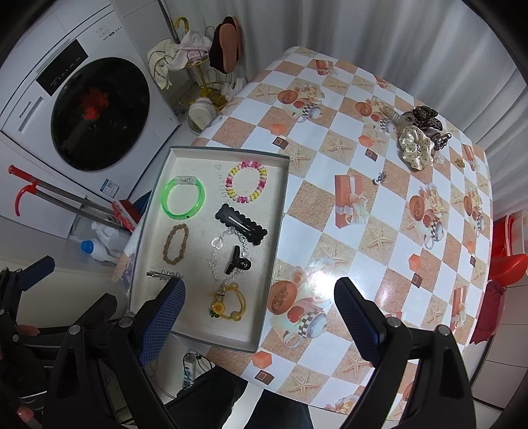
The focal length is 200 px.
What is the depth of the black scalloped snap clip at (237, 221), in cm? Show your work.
Real span ≈ 7.9 cm
Opposite edges: (219, 209), (262, 239)
Span in pixels = √((262 - 219)² + (239 - 209)²) = 52 px
Depth = focal length · real span / span in pixels = 200 · 7.9 / 52 = 30.4 cm
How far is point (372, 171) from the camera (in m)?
0.32
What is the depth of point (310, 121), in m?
0.35
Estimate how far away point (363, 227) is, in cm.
29.8
